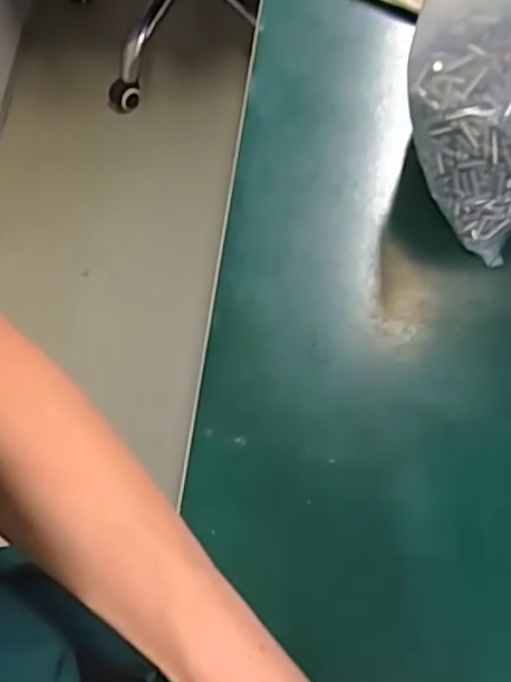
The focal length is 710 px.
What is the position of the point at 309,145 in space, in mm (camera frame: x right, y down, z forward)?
(43, -150, 561)

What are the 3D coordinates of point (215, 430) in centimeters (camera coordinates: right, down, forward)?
(-2.5, 5.9, 46.5)

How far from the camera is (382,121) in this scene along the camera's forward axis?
0.560 meters

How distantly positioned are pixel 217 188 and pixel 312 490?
3.884ft

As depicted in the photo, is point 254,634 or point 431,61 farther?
point 431,61

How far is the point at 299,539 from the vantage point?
1.415ft

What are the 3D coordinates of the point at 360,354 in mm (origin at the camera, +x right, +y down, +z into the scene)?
(72, 10, 479)

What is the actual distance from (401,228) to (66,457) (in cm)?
34.1

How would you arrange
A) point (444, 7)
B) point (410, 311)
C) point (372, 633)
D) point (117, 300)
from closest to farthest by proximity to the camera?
point (372, 633) → point (444, 7) → point (410, 311) → point (117, 300)

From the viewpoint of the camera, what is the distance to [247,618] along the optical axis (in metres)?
0.268

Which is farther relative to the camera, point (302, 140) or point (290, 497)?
point (302, 140)

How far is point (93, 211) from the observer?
1.638m

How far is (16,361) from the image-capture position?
0.947ft

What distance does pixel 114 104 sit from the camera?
1.603 meters

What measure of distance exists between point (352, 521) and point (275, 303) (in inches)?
6.49

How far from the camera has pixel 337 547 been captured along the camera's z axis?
1.405 ft

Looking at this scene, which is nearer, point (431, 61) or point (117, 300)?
point (431, 61)

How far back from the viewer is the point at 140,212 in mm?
1598

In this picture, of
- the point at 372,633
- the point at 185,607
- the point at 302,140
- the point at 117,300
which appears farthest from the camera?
the point at 117,300

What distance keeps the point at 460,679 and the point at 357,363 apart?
20.7 centimetres

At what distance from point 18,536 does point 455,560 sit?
0.265 metres

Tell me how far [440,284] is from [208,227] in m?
1.093

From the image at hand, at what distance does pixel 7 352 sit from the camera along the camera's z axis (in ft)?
0.950
